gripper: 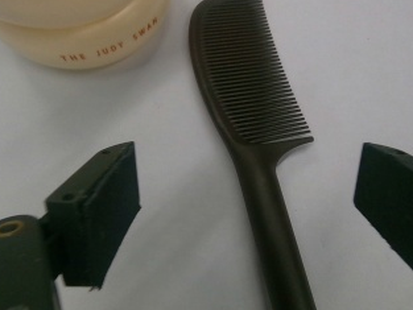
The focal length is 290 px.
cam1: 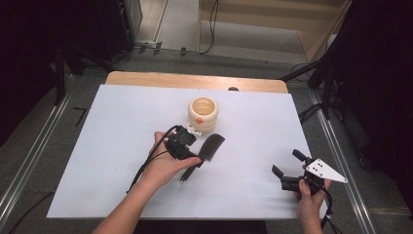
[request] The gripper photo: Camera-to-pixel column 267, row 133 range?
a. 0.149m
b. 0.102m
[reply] a
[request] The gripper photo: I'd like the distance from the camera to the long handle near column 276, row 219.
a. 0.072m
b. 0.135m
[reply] b
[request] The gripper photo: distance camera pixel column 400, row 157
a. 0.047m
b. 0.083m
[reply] b
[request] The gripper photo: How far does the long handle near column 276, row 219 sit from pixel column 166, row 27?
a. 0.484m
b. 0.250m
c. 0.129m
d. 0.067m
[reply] c
